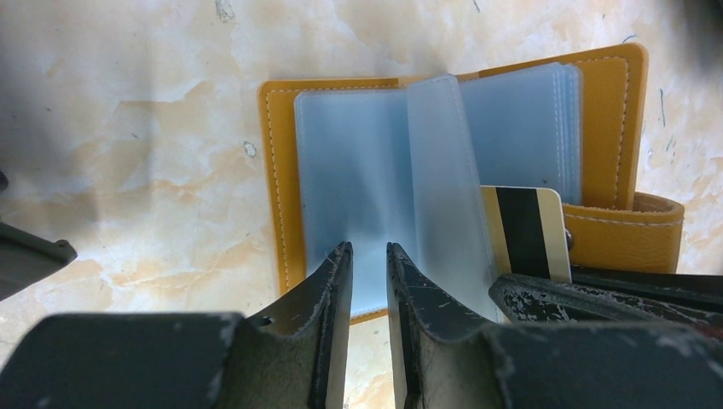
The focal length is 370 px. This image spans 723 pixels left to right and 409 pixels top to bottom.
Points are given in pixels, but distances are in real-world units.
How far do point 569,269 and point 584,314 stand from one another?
15 millimetres

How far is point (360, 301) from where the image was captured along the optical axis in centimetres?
16.2

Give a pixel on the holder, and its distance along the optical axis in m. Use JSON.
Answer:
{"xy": [280, 171], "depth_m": 0.140}

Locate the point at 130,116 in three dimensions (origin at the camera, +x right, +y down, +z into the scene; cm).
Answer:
(-7.7, -2.9, 11.9)

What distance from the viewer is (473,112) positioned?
0.129 m

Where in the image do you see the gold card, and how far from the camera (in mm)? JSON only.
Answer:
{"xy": [525, 231], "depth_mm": 111}

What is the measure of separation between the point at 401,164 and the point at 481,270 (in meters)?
0.053

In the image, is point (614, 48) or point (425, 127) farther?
point (425, 127)

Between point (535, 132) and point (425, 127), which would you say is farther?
point (425, 127)

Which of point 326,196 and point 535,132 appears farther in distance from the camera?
point 326,196

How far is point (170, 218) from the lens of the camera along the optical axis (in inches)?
5.07

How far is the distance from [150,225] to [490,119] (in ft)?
0.402

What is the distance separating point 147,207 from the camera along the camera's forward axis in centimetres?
12.5

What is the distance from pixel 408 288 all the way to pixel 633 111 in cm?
7.9

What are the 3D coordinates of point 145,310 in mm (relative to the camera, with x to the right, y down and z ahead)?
(-80, 38, 131)

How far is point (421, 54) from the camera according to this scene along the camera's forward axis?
0.509 feet

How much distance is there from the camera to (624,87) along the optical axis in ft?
0.334

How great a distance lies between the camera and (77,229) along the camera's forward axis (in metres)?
0.118

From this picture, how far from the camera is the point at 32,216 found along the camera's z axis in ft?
0.371
